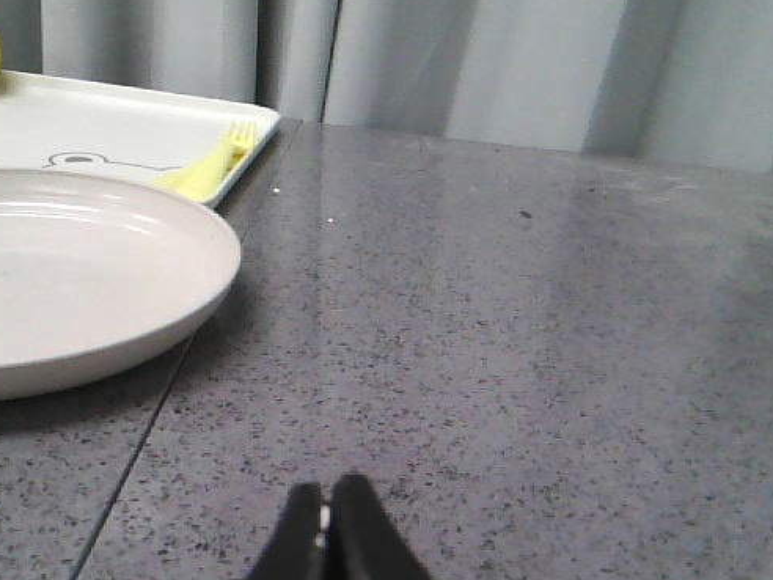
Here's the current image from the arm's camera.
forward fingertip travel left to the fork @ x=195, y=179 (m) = 0.362
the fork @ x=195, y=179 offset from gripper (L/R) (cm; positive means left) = 8.2
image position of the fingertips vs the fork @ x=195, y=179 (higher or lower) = lower
